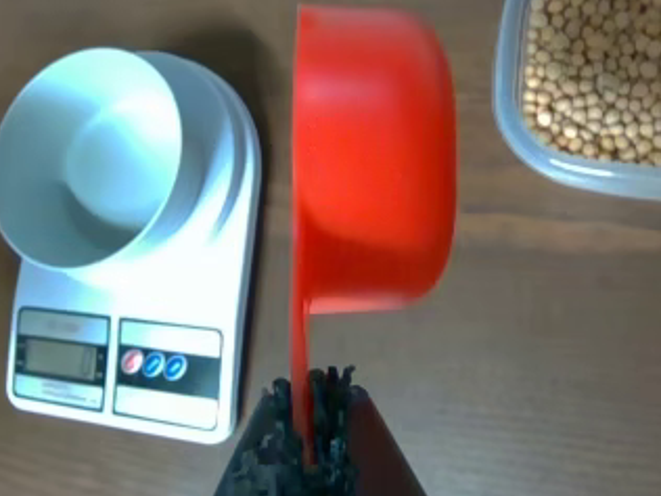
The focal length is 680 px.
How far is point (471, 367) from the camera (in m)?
0.34
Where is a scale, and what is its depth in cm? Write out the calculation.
Pixel: (130, 319)
Edge pixels: (100, 423), (138, 53)
Span in the image = √((138 − 100)² + (423 − 53)²) = 372 px
Real span ≈ 21.2 cm
Depth = focal length × real span ÷ span in the image = 680 × 21.2 ÷ 372 = 38.8 cm
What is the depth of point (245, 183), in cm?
38.4
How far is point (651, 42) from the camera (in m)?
0.30
